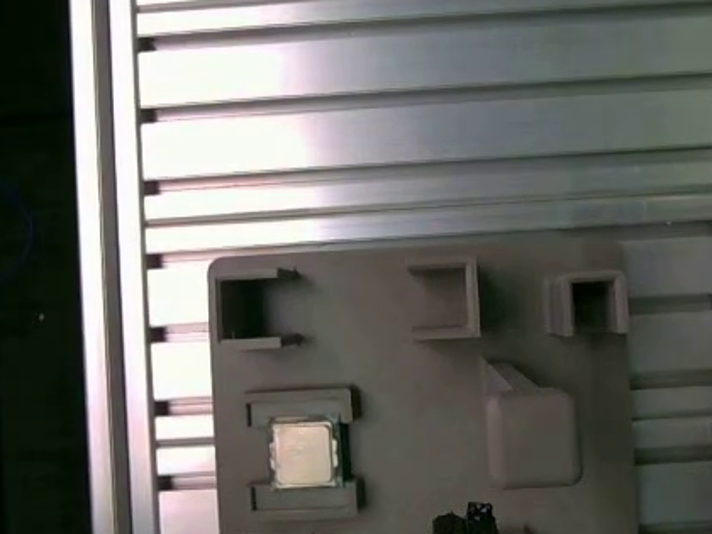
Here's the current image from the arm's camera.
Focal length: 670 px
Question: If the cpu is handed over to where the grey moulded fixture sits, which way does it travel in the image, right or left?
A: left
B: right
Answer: B: right

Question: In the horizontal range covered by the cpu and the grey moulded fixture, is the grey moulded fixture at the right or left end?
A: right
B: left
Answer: A: right

